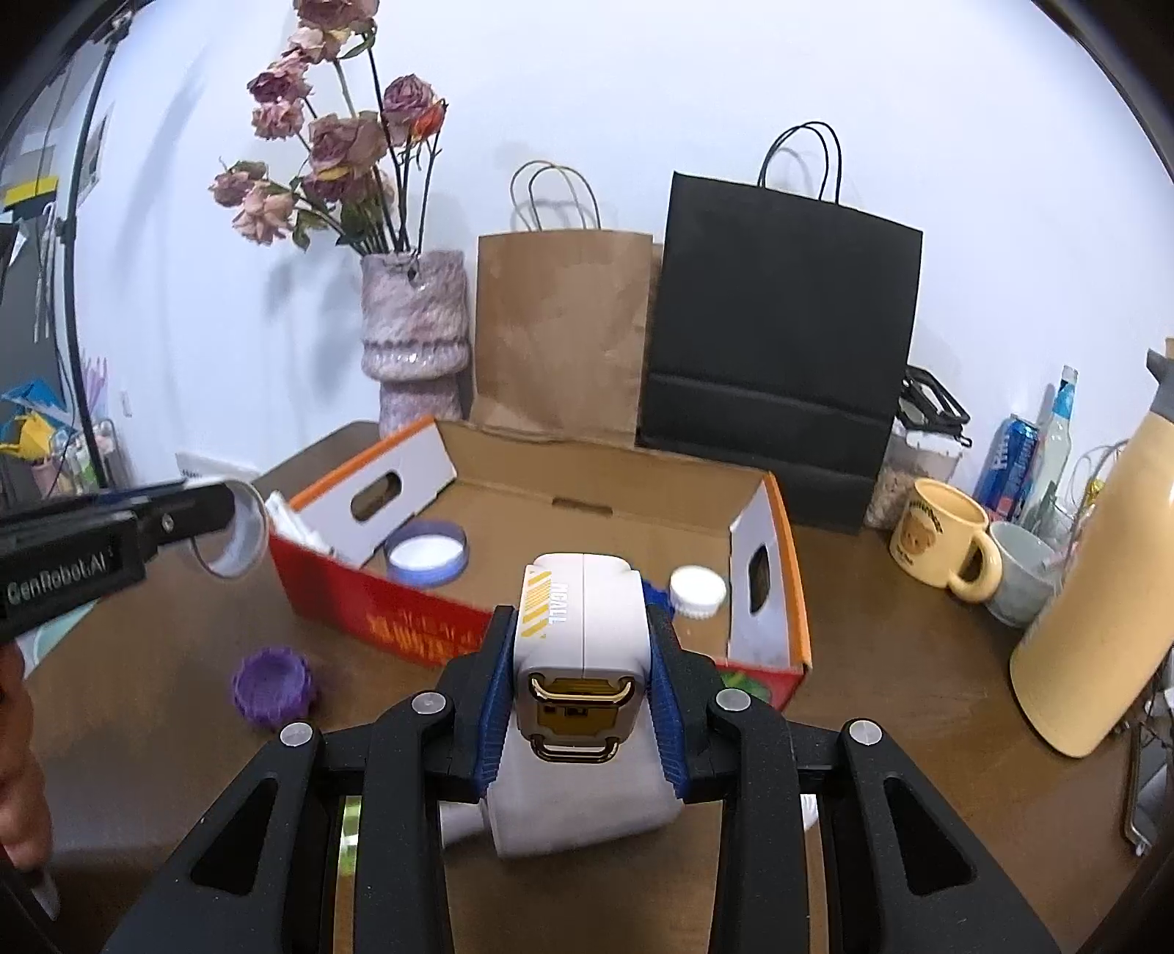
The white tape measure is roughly 31 mm across.
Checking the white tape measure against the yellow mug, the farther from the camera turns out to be the yellow mug.
